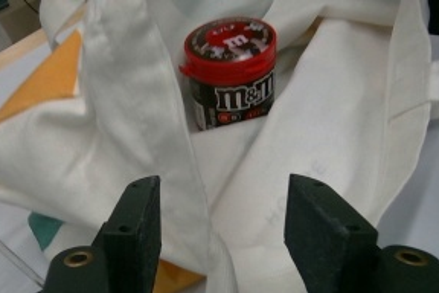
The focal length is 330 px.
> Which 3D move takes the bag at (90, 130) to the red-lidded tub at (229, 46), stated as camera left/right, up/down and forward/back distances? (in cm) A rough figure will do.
right by 8 cm, up by 6 cm, forward by 4 cm
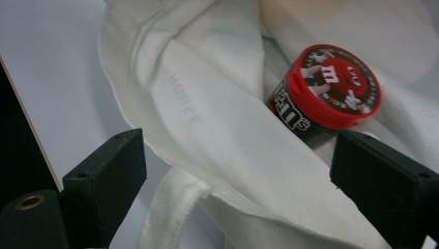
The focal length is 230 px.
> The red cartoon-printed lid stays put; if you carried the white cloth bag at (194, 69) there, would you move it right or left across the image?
right
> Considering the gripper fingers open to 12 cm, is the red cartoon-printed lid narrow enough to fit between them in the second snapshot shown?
yes
